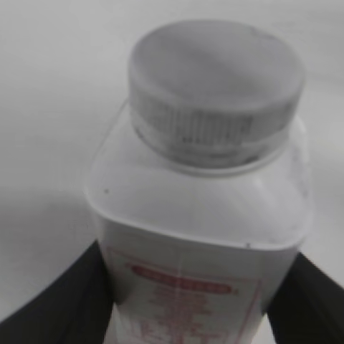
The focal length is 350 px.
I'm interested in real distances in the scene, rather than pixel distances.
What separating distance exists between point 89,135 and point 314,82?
17.5 centimetres

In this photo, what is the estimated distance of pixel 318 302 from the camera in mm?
80

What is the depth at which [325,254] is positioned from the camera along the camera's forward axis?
178mm

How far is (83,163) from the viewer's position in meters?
0.196

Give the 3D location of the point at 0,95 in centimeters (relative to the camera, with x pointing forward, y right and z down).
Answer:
(22.1, -10.5, -4.7)

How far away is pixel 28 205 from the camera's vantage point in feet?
0.578

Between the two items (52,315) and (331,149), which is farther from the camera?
(331,149)

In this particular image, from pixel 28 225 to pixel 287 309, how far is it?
0.417 feet

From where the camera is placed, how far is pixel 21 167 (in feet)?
0.621

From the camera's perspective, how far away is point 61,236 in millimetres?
168

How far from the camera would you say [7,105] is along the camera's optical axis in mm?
217

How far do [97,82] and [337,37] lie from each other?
0.222 m

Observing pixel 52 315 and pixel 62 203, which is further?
pixel 62 203

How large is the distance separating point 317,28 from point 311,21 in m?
0.013

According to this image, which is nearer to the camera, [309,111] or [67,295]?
[67,295]

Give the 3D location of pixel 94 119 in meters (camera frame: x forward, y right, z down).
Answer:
(0.219, -0.048, -0.033)

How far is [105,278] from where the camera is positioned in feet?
0.313
